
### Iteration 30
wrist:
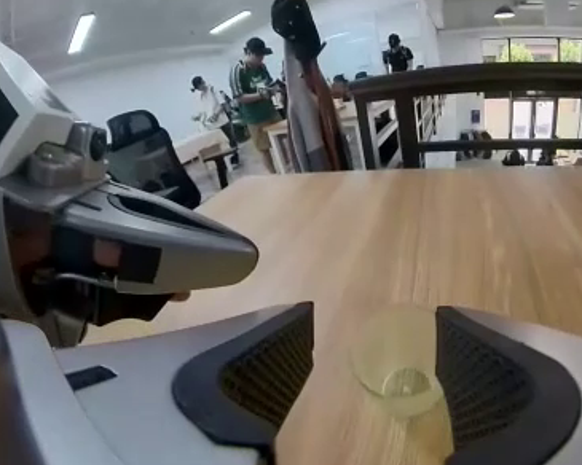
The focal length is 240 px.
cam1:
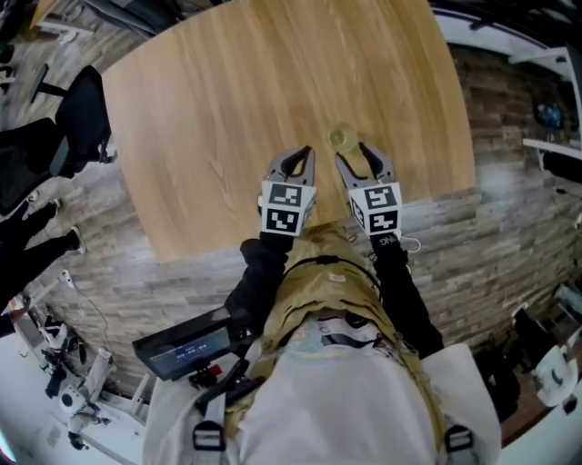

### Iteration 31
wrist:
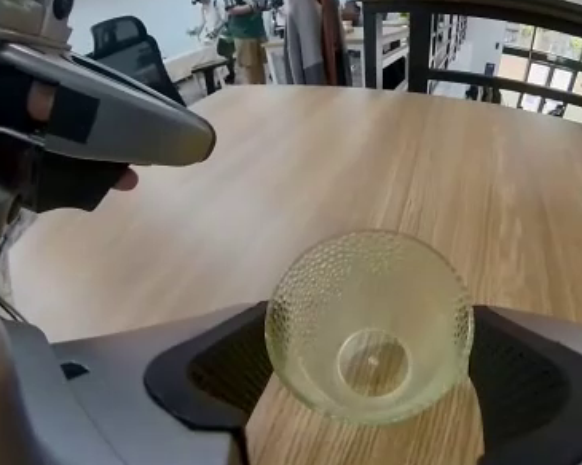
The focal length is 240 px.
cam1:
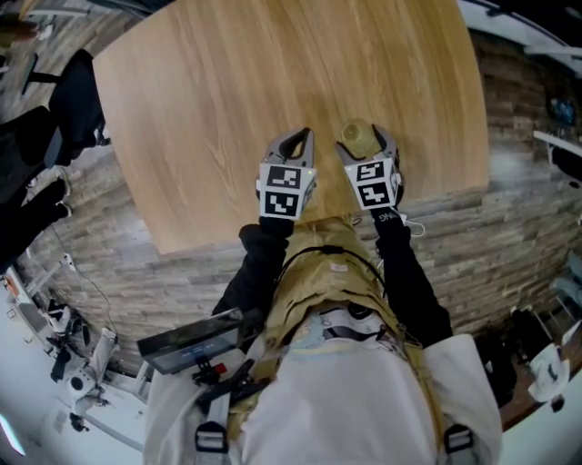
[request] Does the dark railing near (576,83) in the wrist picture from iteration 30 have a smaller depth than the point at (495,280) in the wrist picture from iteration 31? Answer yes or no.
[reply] No.
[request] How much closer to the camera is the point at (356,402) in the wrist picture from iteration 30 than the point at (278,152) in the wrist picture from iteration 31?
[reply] 0.166 m.
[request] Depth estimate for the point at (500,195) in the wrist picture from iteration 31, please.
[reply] 0.207 m.
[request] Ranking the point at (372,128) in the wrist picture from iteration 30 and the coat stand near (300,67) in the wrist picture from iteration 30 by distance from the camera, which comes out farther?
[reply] The coat stand near (300,67) in the wrist picture from iteration 30.
